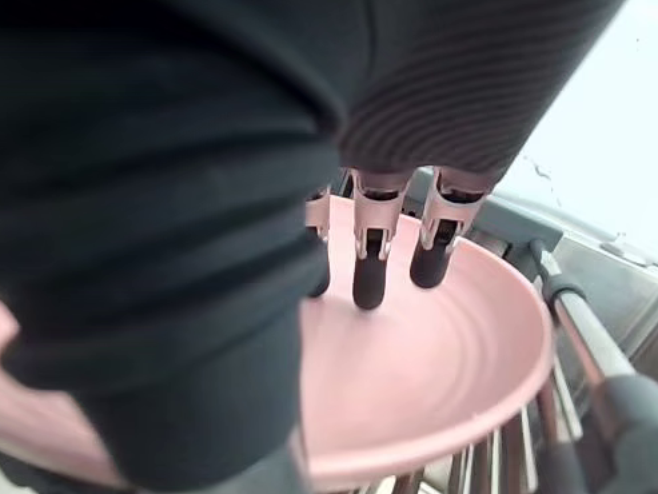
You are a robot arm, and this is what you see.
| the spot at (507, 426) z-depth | 128 mm |
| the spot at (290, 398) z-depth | 59 mm |
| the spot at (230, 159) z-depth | 47 mm |
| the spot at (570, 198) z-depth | 383 mm |
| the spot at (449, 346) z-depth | 149 mm |
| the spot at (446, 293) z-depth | 179 mm |
